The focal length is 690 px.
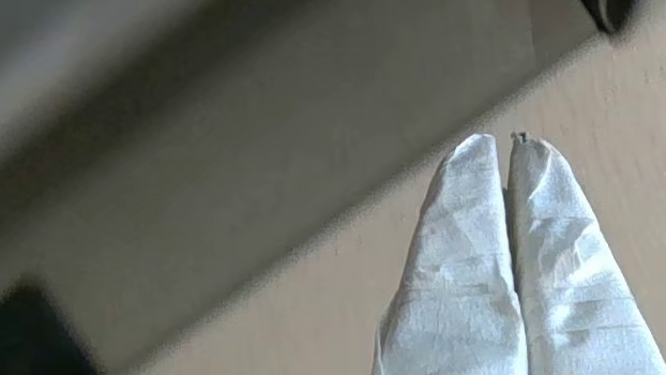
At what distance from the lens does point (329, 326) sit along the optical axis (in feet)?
1.198

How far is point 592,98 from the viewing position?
13.07 inches

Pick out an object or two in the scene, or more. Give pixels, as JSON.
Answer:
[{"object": "microwave", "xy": [69, 77]}]

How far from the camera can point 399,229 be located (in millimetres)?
357

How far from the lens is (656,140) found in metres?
0.323

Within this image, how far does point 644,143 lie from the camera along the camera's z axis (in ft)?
1.066

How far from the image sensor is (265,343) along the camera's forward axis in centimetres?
37.4

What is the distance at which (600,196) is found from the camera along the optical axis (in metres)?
0.331

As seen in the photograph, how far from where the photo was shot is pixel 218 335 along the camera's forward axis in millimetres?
382
